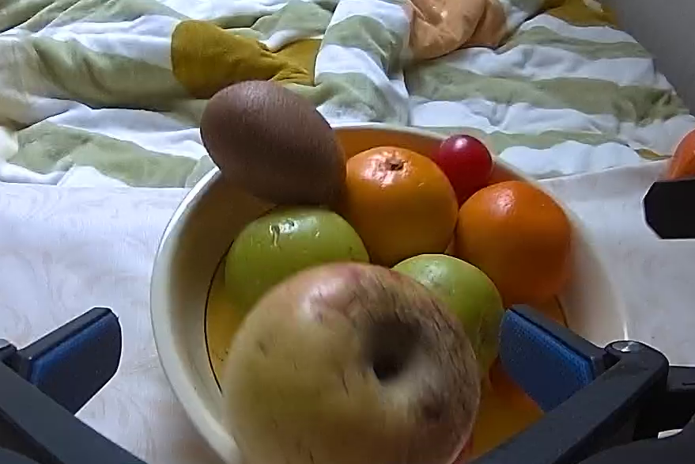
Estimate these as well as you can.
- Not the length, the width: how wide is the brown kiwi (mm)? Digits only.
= 44
